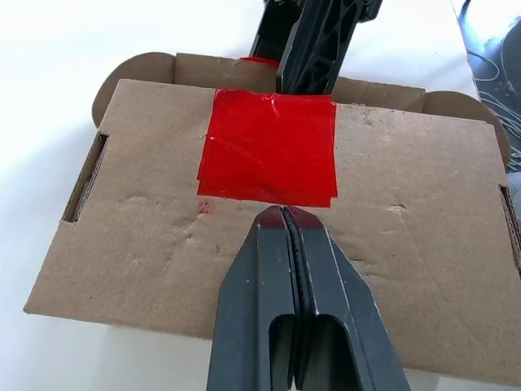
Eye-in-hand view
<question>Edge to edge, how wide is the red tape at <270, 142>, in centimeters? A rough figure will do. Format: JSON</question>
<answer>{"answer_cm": 5}</answer>
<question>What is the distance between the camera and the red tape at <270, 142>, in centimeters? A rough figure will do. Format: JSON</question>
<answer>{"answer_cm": 12}</answer>
